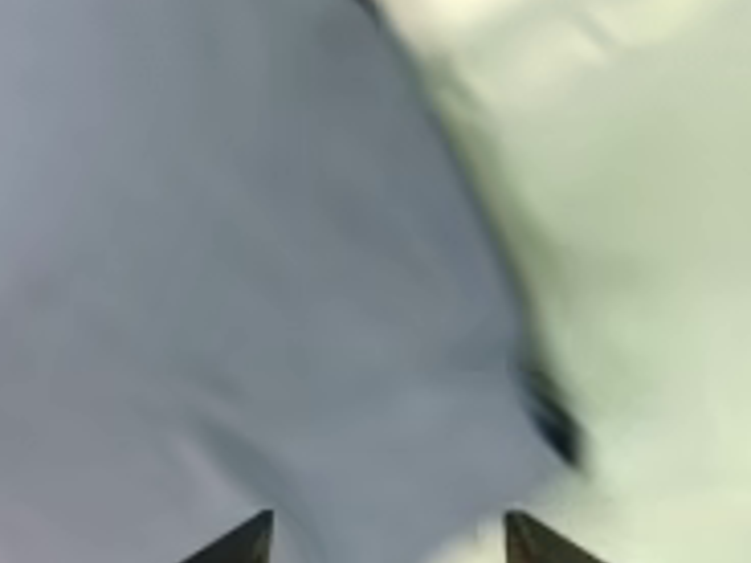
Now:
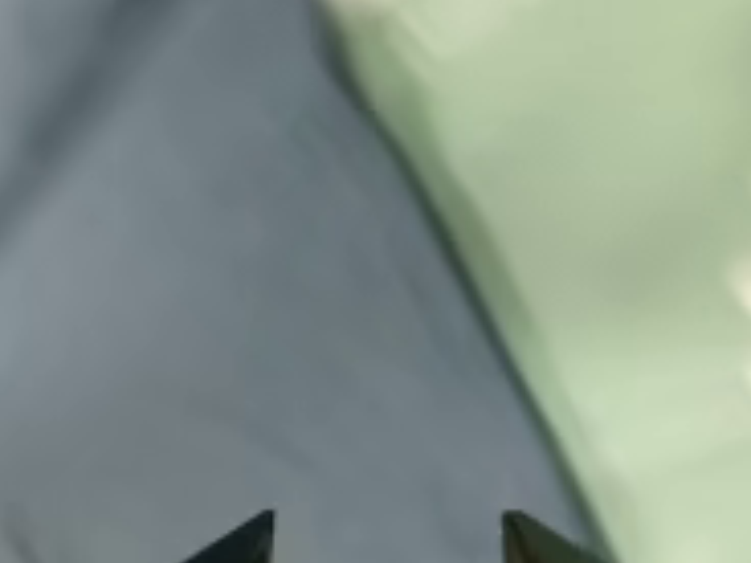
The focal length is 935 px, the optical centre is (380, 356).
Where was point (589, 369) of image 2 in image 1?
[606, 431]
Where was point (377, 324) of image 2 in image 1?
[391, 363]
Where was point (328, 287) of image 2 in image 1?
[343, 322]
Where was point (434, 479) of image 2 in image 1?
[435, 516]
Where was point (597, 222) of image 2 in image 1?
[629, 296]
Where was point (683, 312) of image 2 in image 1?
[706, 390]
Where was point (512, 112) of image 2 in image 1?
[553, 181]
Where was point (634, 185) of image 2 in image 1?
[670, 266]
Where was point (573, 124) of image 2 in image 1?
[615, 201]
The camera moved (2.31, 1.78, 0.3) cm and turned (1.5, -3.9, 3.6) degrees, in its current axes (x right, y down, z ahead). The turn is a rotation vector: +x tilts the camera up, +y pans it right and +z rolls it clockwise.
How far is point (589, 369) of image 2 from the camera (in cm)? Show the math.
Same point in image 1: (606, 431)
Lens distortion: small
With the camera's turn undone = (606, 431) rotated by (-1.5, 3.9, -3.6) degrees = (680, 441)
Disparity in x = 680 - 589 = 91 px
Pixels from centre = 680 - 380 = 300 px
Depth = (focal length * move right - pixels from centre * move ahead) / disparity = (935 * 2.31 - 300 * 0.3) / 91 = (2159.85 - 90) / 91 = 2069.85 / 91 = 22.7 cm
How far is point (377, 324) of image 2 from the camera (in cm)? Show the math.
Same point in image 1: (391, 363)
Lens distortion: small
With the camera's turn undone = (391, 363) rotated by (-1.5, 3.9, -3.6) degrees = (456, 385)
Disparity in x = 456 - 377 = 79 px
Pixels from centre = 456 - 380 = 76 px
Depth = (focal length * move right - pixels from centre * move ahead) / disparity = (935 * 2.31 - 76 * 0.3) / 79 = (2159.85 - 22.8) / 79 = 2137.05 / 79 = 27.1 cm
